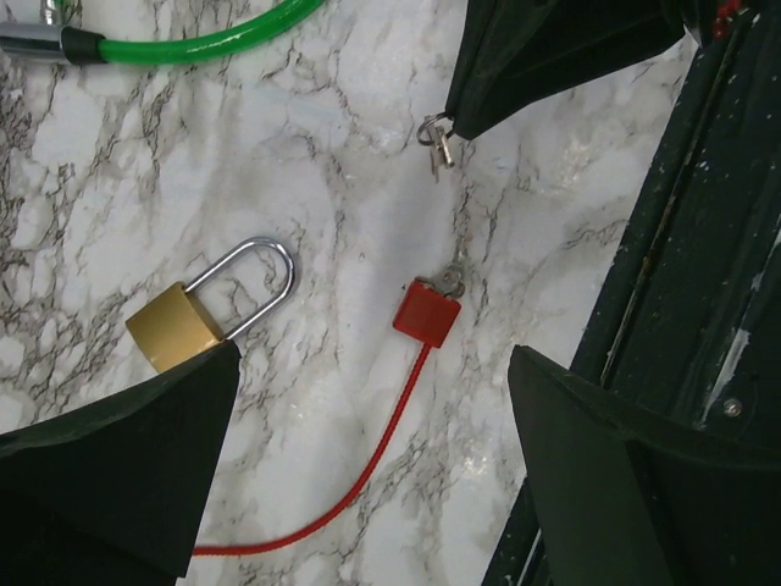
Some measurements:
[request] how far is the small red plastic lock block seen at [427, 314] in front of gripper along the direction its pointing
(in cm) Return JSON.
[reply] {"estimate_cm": 9.7}
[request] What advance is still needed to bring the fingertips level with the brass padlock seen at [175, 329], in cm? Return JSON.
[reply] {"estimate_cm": 9.6}
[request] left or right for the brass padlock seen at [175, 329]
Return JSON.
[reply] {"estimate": "left"}
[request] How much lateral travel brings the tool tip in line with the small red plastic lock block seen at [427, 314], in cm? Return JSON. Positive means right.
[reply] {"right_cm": 2.7}
